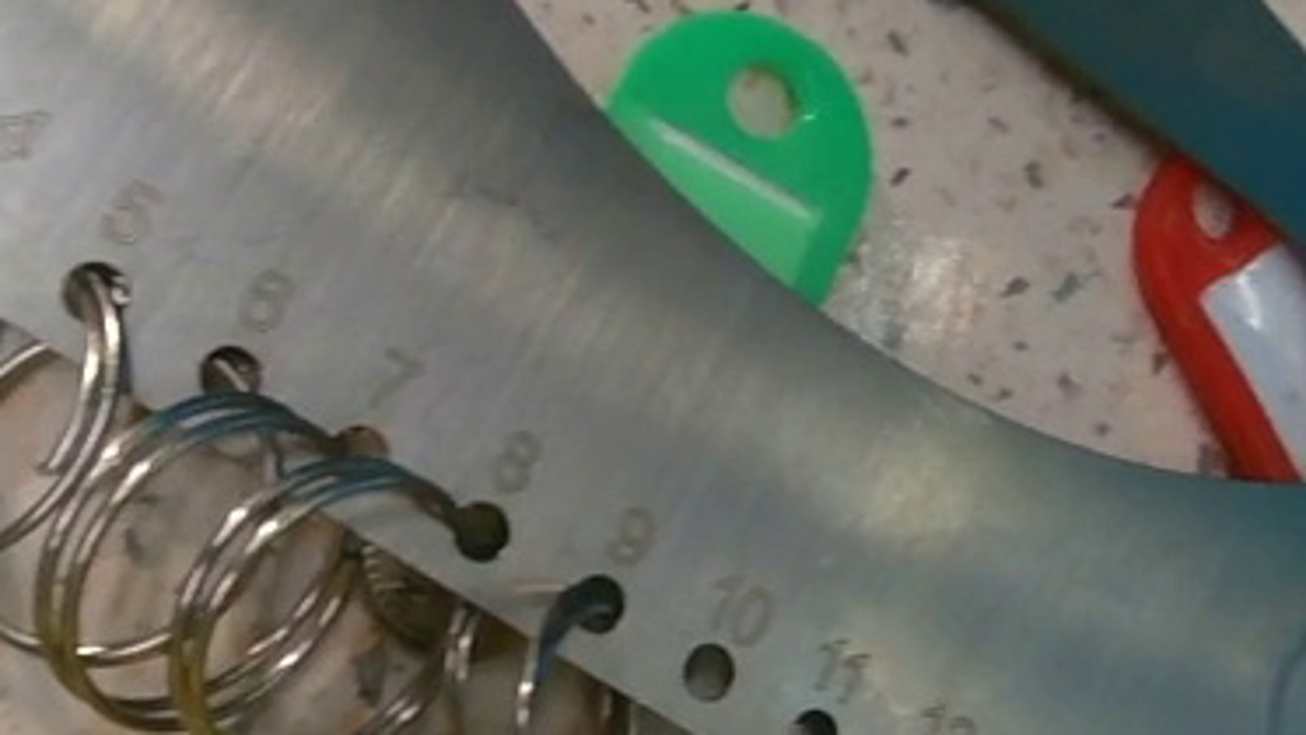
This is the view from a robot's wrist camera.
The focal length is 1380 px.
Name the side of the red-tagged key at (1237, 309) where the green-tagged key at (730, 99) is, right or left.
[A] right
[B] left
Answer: B
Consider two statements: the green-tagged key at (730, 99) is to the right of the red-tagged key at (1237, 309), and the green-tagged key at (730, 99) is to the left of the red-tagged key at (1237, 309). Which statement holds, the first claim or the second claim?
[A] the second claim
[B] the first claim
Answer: A
